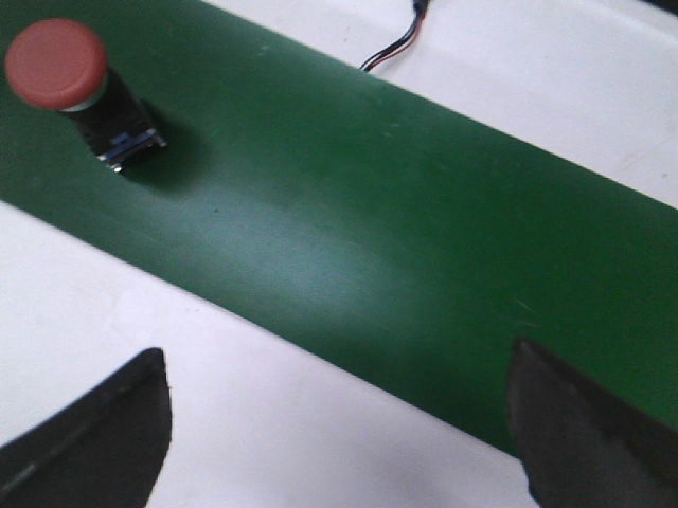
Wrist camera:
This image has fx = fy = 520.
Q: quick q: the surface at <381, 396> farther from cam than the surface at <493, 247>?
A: yes
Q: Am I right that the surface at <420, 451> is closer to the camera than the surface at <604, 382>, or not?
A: no
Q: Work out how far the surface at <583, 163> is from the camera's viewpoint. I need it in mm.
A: I'd estimate 341mm.
